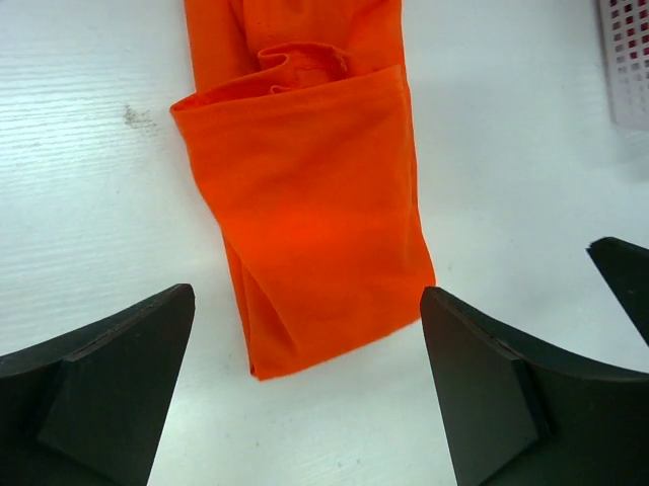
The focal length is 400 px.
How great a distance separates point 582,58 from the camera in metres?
0.388

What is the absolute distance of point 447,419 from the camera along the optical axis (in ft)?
0.394

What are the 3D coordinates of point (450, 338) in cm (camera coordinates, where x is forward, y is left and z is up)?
(11.6, -3.8, -2.6)

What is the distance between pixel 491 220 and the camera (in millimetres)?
363

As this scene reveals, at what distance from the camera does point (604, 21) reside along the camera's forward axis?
1.257 feet

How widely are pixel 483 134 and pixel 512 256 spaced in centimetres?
11.9

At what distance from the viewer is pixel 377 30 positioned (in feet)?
0.897

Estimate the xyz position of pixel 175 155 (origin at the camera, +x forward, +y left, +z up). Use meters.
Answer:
(0.259, 0.095, 0.061)

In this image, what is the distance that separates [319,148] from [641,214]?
41.9 cm

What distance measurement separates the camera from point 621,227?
43.4 cm

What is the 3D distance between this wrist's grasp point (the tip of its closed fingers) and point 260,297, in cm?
12.2

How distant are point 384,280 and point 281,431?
0.482ft

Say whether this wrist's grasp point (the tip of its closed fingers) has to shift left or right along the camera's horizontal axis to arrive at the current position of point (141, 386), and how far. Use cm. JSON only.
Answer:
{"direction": "left", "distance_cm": 4.4}

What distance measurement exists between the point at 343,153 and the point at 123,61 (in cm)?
14.7

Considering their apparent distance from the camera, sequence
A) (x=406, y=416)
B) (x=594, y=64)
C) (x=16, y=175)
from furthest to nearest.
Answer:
(x=594, y=64), (x=406, y=416), (x=16, y=175)

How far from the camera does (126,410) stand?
3.92 inches

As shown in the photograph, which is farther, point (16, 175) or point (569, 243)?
point (569, 243)

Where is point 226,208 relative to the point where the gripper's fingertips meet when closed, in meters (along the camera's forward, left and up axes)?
(0.096, 0.053, 0.042)

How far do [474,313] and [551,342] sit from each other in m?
0.366

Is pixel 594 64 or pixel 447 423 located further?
pixel 594 64

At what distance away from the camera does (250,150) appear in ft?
0.777

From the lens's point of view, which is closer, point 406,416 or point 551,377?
point 551,377

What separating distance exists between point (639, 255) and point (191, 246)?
0.248m

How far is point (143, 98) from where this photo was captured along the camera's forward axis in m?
0.248

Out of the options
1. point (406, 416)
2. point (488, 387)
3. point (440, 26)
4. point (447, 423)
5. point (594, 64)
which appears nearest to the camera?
point (488, 387)

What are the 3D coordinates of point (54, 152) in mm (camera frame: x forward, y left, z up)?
(233, 159, 58)

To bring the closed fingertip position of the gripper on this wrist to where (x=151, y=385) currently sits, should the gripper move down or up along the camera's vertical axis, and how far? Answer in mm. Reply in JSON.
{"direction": "down", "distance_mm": 23}
